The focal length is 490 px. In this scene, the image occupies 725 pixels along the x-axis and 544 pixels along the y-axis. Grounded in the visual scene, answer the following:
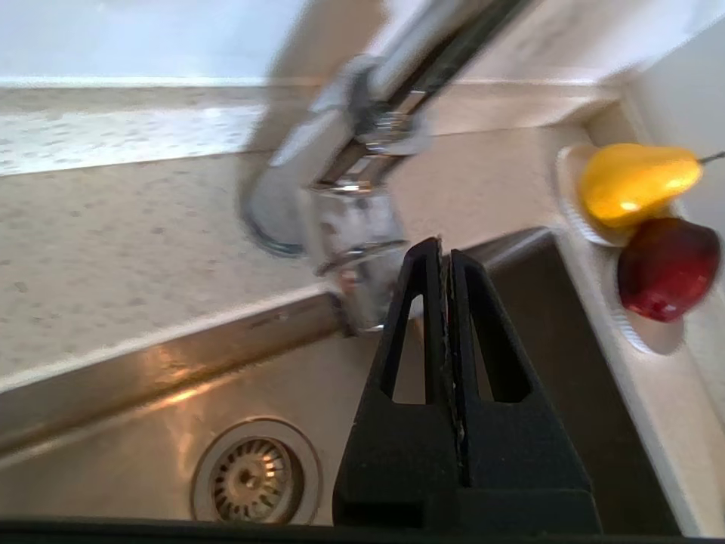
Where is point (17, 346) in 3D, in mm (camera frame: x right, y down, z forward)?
(-137, 30, 201)

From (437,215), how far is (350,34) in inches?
5.69

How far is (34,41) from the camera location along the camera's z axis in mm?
173

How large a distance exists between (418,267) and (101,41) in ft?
0.493

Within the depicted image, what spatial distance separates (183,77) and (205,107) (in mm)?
18

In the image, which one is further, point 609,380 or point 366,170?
point 609,380

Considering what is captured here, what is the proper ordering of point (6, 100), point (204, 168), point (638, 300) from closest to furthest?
point (6, 100), point (204, 168), point (638, 300)

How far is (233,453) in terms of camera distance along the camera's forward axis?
0.440 meters

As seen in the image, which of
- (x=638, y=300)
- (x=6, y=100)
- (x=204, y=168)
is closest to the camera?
(x=6, y=100)

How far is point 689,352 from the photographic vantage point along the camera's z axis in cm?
44.9

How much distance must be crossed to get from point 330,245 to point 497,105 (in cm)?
22.8

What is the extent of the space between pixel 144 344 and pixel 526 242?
1.083 ft

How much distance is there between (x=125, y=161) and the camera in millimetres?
246

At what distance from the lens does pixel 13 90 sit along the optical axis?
18.8 cm

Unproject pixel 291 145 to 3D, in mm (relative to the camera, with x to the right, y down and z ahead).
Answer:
(-31, -56, 220)

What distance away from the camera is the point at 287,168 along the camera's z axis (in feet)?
0.752

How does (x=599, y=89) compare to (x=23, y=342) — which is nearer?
(x=23, y=342)

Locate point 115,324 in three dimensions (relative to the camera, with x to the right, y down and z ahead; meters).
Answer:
(-0.108, 0.023, 0.221)

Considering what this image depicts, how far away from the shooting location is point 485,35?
152 mm

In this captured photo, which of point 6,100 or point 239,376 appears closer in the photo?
point 6,100

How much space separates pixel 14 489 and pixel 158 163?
0.275m

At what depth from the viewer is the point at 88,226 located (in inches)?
9.05

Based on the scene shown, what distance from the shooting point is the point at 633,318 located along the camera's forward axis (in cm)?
40.5
